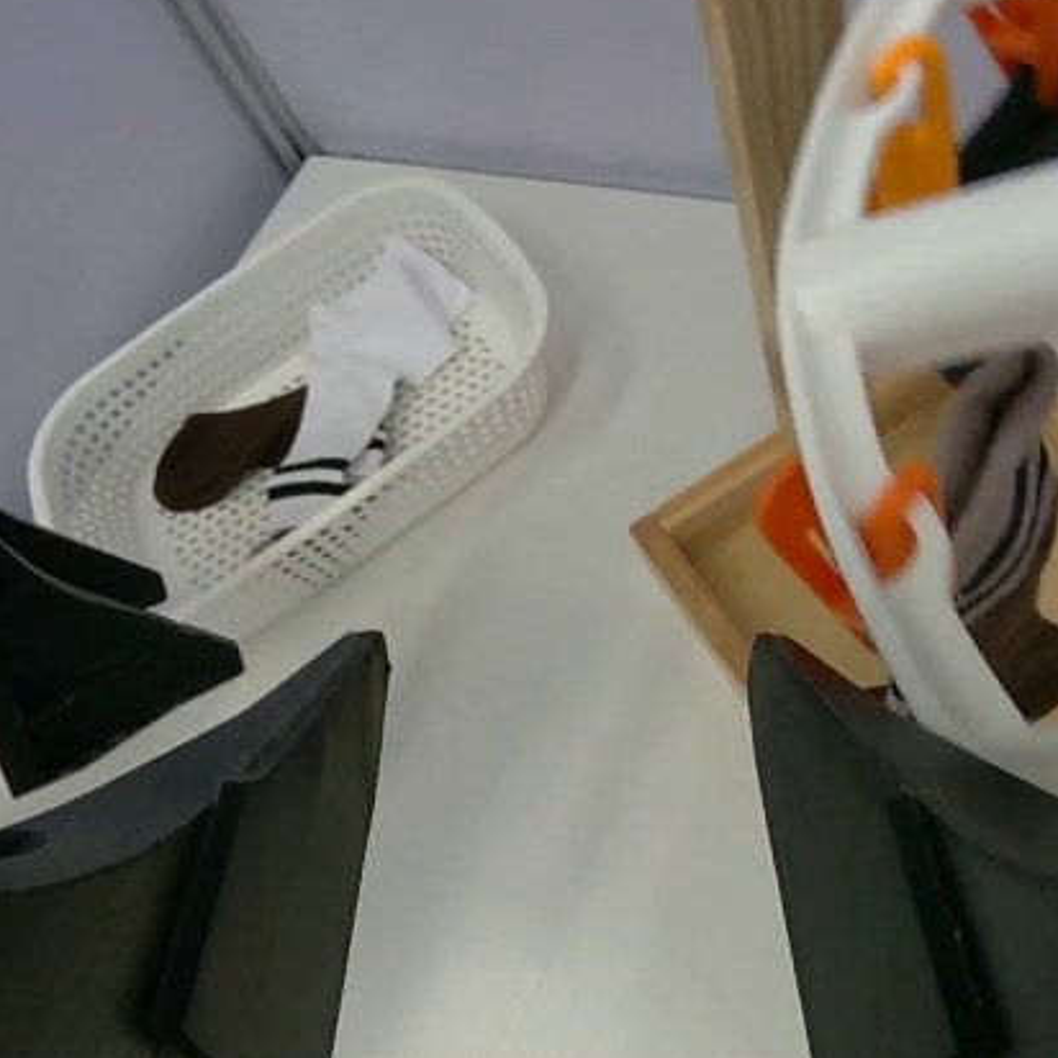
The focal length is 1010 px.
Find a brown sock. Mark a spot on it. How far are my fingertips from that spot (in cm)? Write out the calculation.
Where the fingertips would meet: pixel (565, 658), depth: about 14.9 cm
Brown sock: pixel (216, 450), depth: about 73.7 cm
Forward = object depth - fingertip depth = 73.7 - 14.9 = 58.8 cm
Right of the fingertips: about -26.3 cm
Down from the fingertips: about -7.6 cm
Distance = sqrt(forward^2 + right^2 + down^2) = sqrt(58.8^2 + (-26.3)^2 + (-7.6)^2) = 64.9 cm
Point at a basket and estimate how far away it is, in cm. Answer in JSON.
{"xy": [227, 350], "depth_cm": 74.7}
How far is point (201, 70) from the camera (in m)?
0.825
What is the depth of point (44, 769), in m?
0.316
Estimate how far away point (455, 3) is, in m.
0.693
